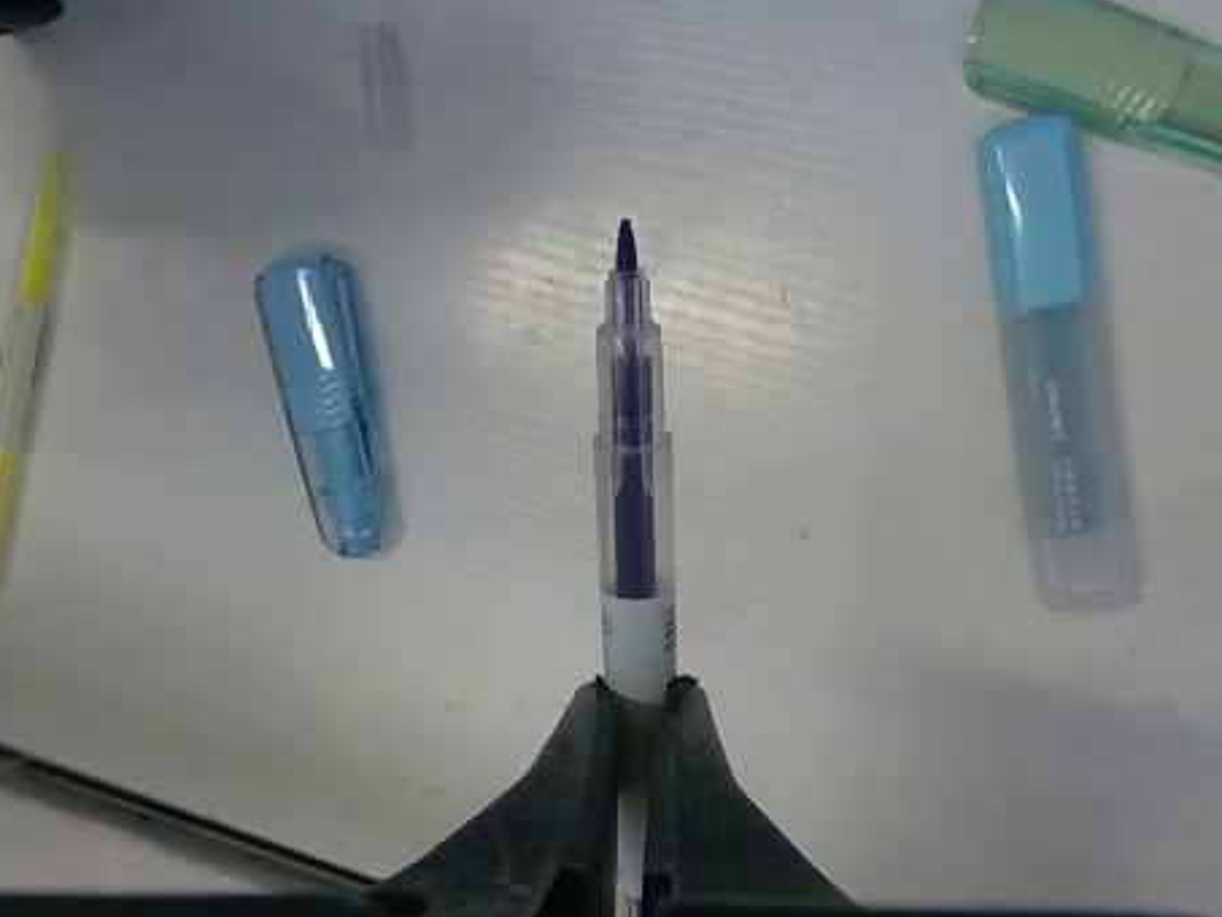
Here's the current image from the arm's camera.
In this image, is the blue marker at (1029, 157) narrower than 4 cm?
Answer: Yes
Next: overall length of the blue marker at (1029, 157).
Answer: The overall length of the blue marker at (1029, 157) works out to 11.8 cm.
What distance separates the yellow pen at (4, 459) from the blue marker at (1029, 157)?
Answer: The blue marker at (1029, 157) lies at a distance from the yellow pen at (4, 459) of about 31.5 cm.
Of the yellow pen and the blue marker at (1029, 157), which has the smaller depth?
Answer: Of the yellow pen and the blue marker at (1029, 157), the one in front from the camera's view is the blue marker.
